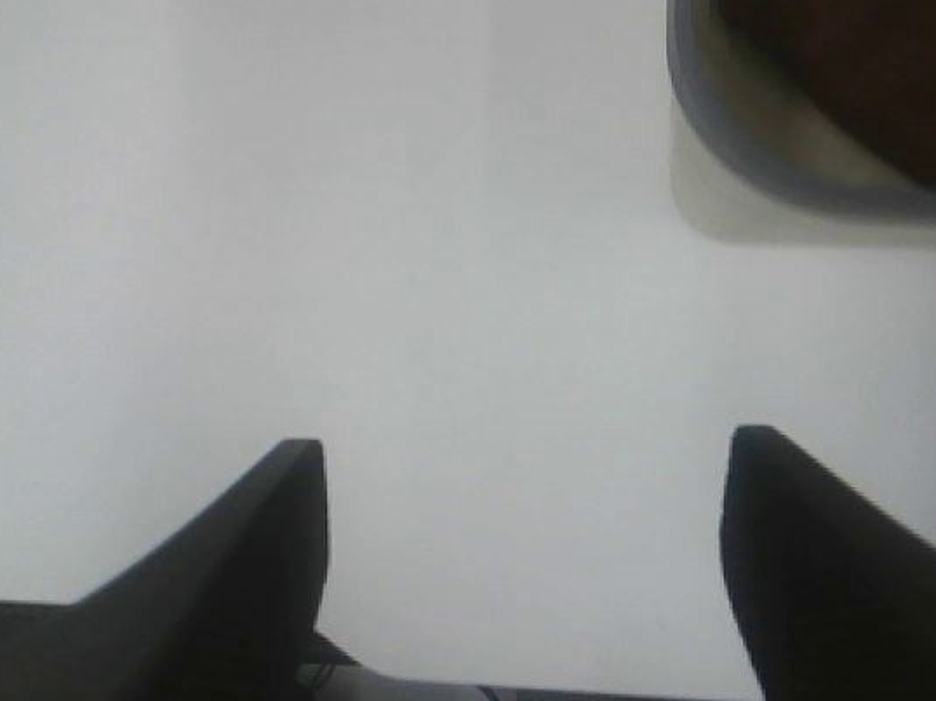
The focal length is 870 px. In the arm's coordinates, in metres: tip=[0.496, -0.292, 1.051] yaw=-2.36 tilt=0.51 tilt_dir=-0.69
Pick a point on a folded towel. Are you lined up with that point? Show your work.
Folded towel: at (900, 25)
Spot straight below the gripper: (536, 425)
Offset right in the image ≈ 0.165 m
Offset up in the image ≈ 0.180 m
Image right, in the arm's axes = (cos(yaw), sin(yaw)) = (cos(-2.36), sin(-2.36)) = (-0.710, -0.704)
Image up, in the arm's axes = (-sin(yaw), cos(yaw)) = (0.704, -0.710)
Move = offset right · image right + offset up · image up = 0.165 · (-0.710, -0.704) + 0.180 · (0.704, -0.710) = (0.010, -0.244) m
Target = tip + move = (0.496, -0.292) + (0.010, -0.244) = (0.506, -0.536) m
Length of the move = √(0.010² + (-0.244)²) = 0.244 m
Lined up (within 0.02 m)? 0.244 ≥ 0.02, so no
